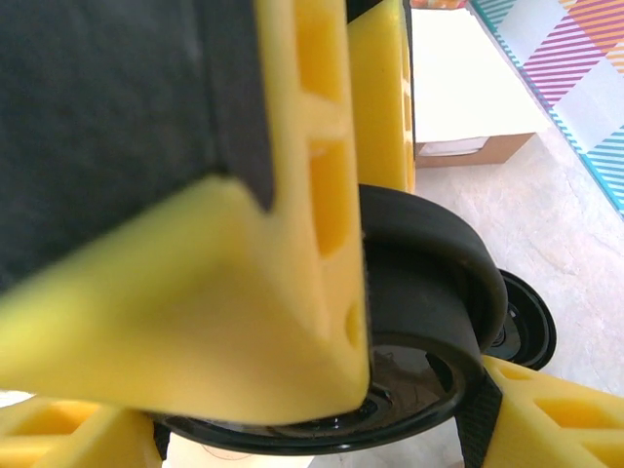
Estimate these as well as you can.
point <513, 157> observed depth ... 47.7cm.
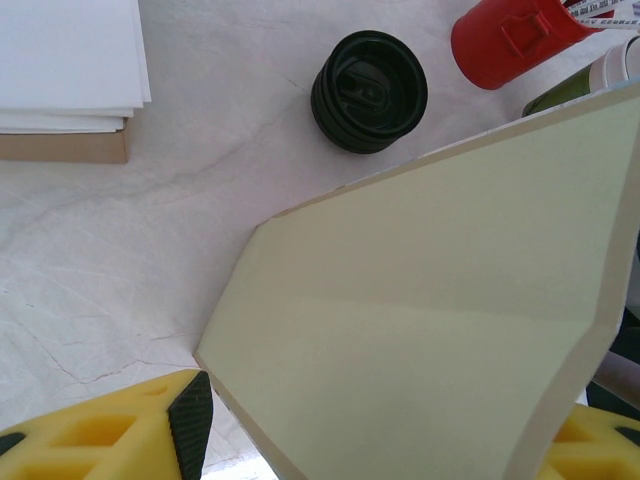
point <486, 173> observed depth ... 8.1cm.
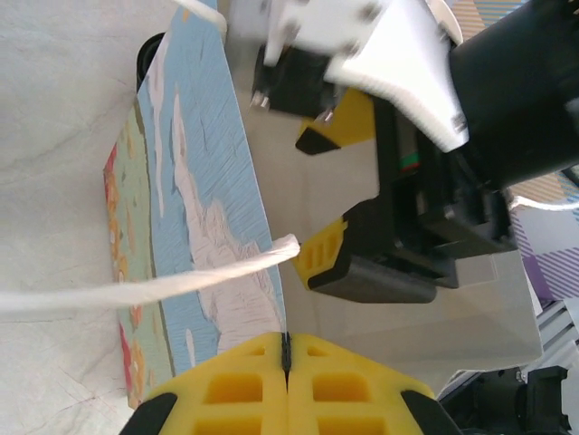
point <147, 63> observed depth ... 34.4cm.
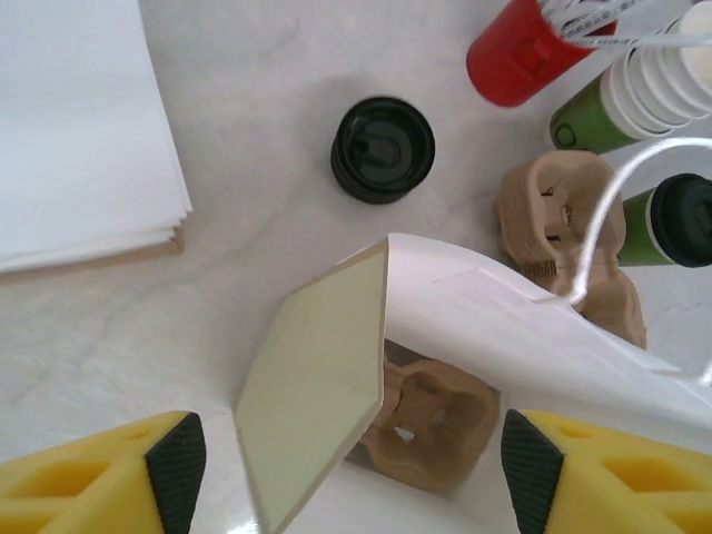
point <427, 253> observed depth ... 15.9cm.
